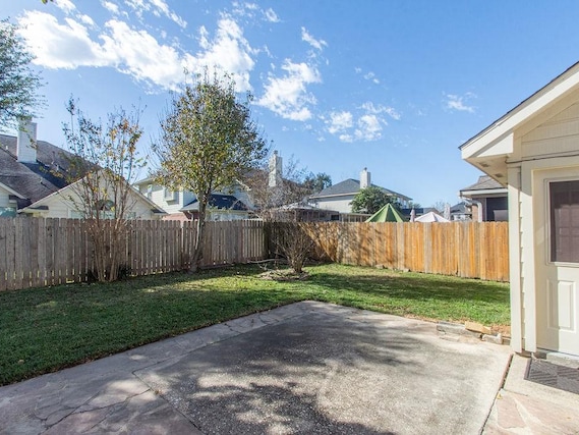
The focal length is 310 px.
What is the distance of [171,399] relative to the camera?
9.02ft

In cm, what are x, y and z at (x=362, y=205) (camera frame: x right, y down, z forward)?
(686, -115, 2884)

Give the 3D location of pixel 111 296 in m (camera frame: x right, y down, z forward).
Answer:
(-3.68, 1.65, 6.66)

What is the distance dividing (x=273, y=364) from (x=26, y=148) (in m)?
20.8

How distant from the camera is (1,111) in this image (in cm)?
990

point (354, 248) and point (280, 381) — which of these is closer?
point (280, 381)

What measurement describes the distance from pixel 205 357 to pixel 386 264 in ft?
27.5

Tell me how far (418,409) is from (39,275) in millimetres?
8961

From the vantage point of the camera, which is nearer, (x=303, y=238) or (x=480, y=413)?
(x=480, y=413)

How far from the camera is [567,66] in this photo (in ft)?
10.1

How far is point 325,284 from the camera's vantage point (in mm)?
7976

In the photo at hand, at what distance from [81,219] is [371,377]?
853 cm

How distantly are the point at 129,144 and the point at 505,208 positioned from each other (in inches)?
475

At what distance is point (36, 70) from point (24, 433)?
11.9m

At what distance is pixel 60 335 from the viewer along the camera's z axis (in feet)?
14.1

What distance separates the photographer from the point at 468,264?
899 centimetres

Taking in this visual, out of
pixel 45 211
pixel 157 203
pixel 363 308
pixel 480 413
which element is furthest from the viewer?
pixel 157 203

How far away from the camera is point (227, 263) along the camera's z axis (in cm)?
1183

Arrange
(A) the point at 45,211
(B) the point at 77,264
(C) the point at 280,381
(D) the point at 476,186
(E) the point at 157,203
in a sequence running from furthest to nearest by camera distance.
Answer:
(E) the point at 157,203, (A) the point at 45,211, (D) the point at 476,186, (B) the point at 77,264, (C) the point at 280,381

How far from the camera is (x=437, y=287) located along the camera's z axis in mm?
7552

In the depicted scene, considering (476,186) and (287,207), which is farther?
(287,207)

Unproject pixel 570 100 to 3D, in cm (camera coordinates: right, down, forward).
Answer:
(301, -125, 322)

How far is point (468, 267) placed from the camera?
8988 mm
